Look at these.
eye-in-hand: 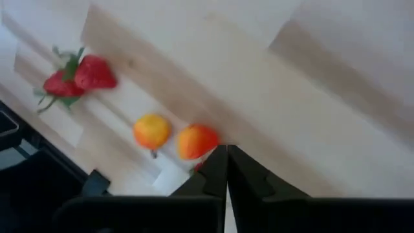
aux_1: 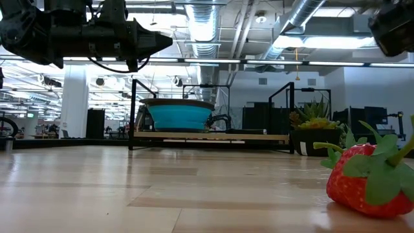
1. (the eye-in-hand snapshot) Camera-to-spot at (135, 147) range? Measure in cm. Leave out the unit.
22.0
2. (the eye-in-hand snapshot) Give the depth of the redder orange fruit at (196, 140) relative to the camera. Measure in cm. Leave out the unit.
16.8
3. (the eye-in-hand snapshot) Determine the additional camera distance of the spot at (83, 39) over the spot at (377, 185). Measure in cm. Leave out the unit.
4.9
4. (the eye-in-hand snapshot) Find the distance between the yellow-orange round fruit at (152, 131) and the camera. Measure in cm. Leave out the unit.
18.1
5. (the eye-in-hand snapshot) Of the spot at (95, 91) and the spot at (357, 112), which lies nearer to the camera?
spot at (357, 112)
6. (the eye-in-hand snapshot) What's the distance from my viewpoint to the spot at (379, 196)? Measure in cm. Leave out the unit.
15.5
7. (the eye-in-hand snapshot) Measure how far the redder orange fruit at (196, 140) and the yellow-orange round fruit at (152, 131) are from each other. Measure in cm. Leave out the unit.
4.2
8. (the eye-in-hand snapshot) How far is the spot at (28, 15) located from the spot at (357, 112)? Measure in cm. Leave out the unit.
31.3
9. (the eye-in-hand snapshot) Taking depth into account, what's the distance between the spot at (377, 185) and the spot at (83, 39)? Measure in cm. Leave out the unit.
27.9
